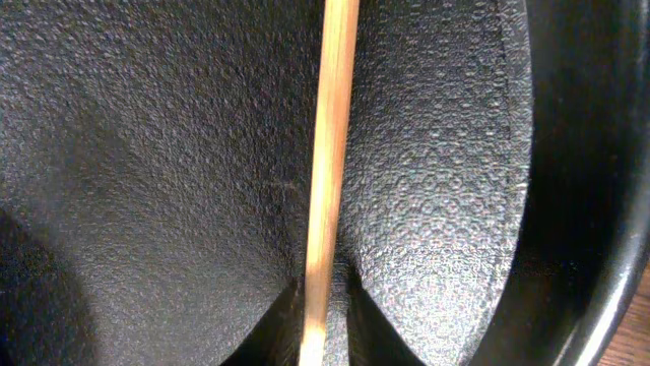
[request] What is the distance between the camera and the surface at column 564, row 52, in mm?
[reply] 70mm
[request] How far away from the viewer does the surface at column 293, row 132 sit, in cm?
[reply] 7.9cm
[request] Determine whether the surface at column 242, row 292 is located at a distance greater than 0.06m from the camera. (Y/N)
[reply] Y
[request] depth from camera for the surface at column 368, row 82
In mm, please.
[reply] 75mm
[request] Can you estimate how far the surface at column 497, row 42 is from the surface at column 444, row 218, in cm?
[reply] 4.3cm
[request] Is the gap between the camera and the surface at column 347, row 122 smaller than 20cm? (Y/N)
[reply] Y
